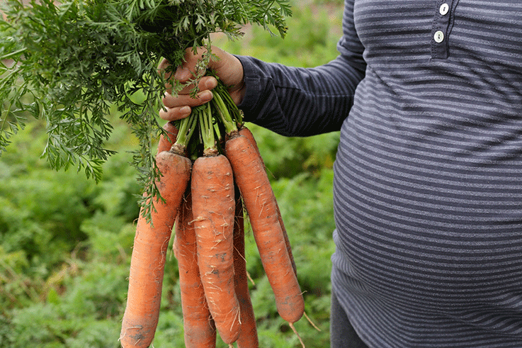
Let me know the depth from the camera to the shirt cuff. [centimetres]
The scene depth at the shirt cuff is 68.5 centimetres.
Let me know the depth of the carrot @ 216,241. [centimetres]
The scene depth at the carrot @ 216,241 is 71.5 centimetres.
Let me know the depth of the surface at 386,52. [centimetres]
The scene depth at the surface at 386,52 is 65.2 centimetres.
